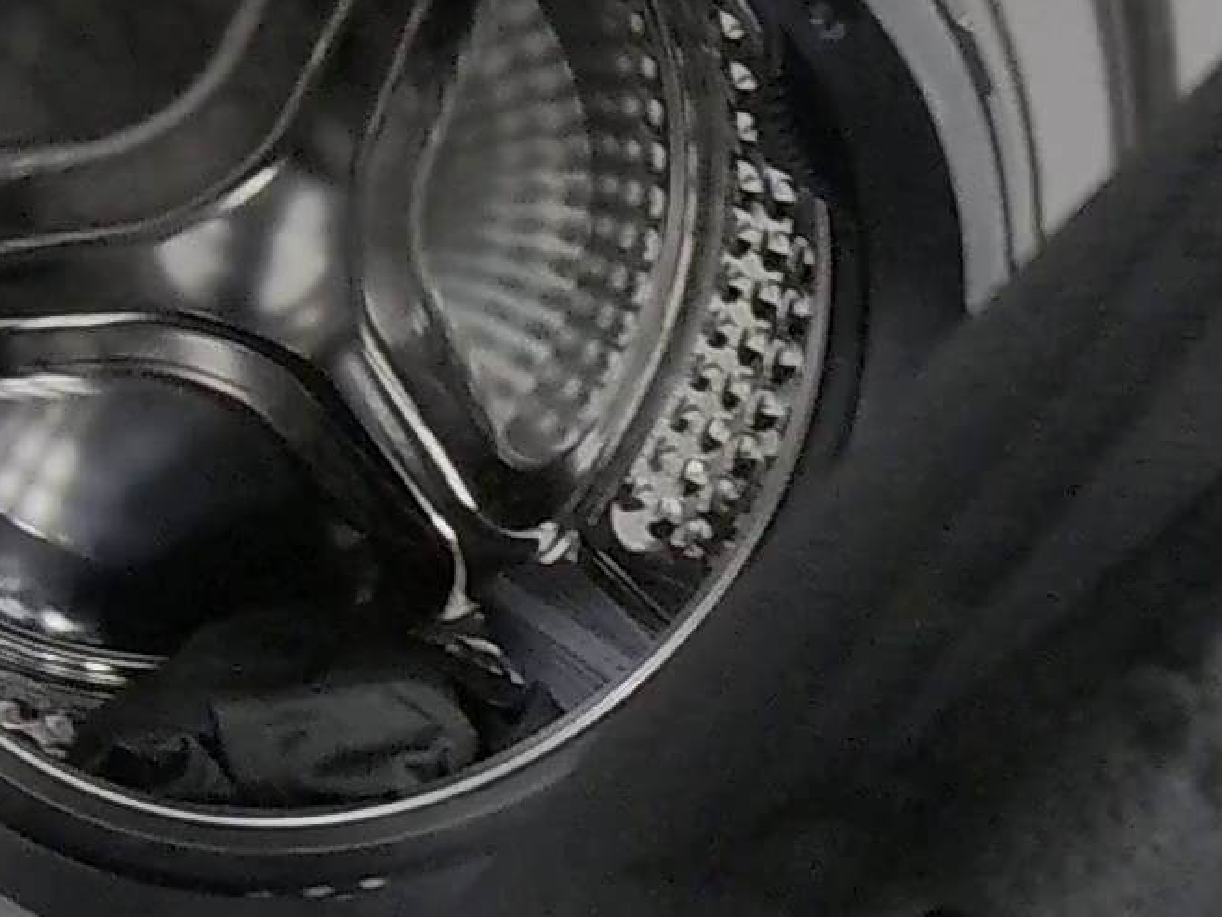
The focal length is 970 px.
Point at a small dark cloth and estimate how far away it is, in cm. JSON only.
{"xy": [281, 704], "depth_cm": 33.3}
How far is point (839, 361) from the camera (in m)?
0.319
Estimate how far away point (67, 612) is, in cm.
45.2
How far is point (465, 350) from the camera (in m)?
0.502
